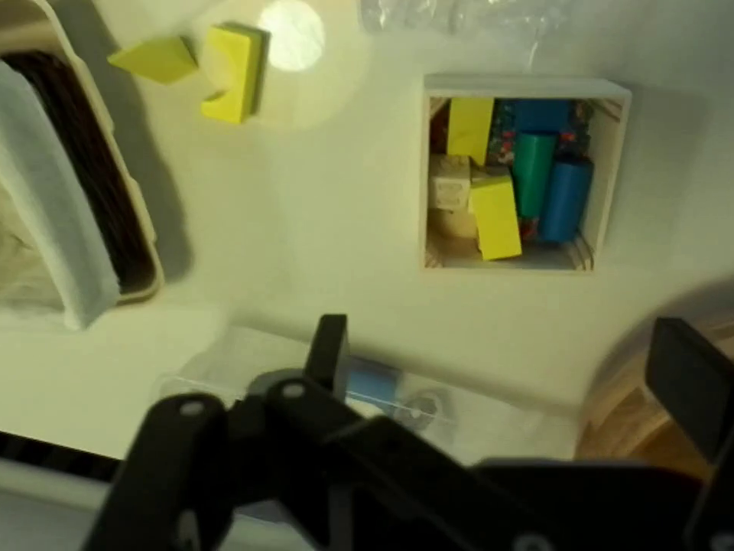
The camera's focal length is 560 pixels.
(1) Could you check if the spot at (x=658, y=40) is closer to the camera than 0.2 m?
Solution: no
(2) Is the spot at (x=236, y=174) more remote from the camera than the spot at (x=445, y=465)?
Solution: yes
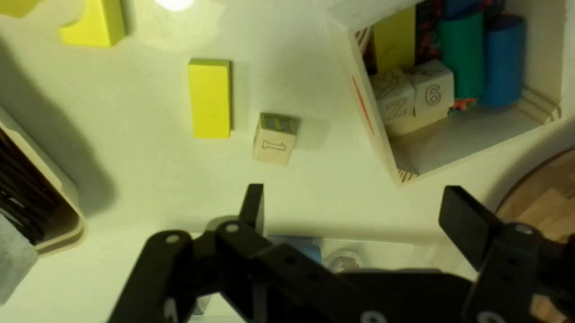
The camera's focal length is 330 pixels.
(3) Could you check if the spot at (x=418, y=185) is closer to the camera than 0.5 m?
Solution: yes
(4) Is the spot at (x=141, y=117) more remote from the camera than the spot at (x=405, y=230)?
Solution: no
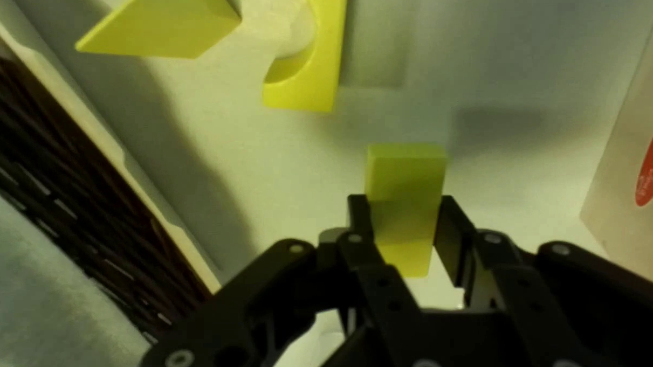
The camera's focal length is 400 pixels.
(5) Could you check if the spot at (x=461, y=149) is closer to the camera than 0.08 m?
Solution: no
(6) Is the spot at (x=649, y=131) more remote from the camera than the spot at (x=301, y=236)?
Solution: no
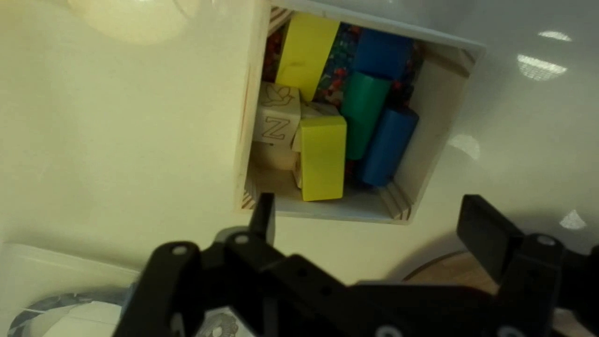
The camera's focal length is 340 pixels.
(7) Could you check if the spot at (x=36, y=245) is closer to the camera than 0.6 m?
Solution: yes
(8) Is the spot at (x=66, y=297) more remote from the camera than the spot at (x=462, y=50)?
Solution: yes
